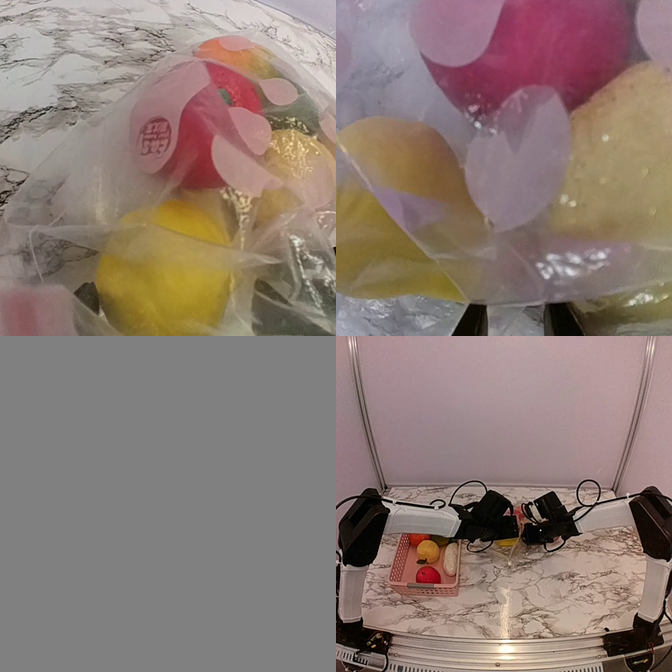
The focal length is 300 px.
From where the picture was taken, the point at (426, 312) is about 137 mm away.
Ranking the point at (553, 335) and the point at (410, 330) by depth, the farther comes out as the point at (410, 330).
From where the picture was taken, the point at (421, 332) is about 137 mm away.
